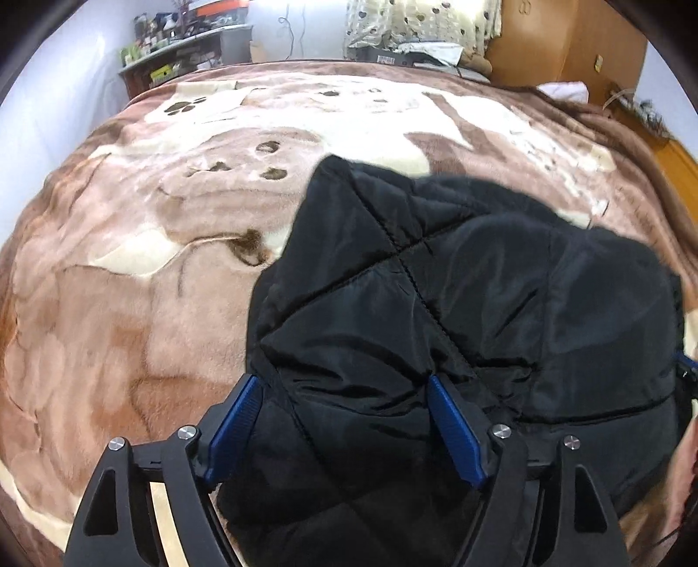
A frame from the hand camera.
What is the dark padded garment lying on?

It is lying on a soft patterned blanket spread over what looks like a bed.

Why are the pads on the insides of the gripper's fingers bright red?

They aren't red; they're blue.

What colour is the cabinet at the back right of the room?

The cabinet is brown.

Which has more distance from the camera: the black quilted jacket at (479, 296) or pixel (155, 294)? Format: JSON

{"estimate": "pixel (155, 294)"}

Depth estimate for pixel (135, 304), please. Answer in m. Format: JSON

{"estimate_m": 0.183}

